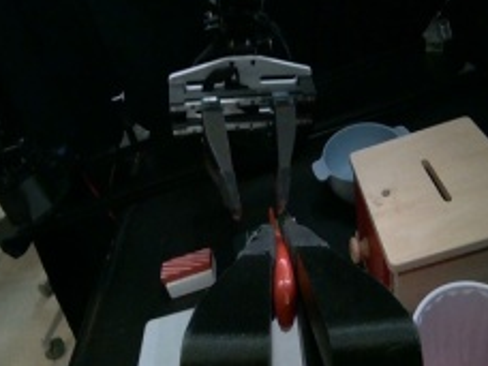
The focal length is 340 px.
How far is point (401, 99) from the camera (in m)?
0.668
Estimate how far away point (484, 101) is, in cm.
63.0
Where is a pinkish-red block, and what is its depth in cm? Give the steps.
Pixel: (187, 275)
Edge pixels: (161, 282), (214, 264)
Span in the image = sqrt((214 - 161)^2 + (282 - 264)^2) = 56 px
Real span: about 8.3 cm
Depth = focal length * real span / span in the image = 340 * 8.3 / 56 = 50.4 cm
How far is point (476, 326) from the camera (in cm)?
29.6
